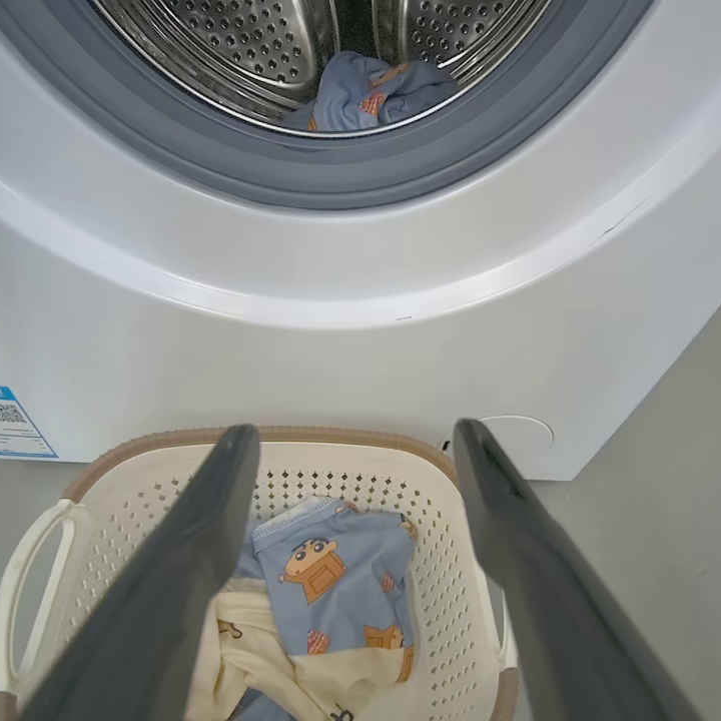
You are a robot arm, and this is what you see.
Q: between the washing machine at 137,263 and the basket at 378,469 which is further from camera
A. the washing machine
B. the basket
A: B
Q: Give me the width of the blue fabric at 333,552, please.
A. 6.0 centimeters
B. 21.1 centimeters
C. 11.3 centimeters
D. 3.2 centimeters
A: C
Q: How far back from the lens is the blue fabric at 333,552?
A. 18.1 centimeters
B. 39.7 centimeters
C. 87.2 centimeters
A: B
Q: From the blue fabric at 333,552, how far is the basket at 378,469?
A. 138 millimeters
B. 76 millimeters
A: B
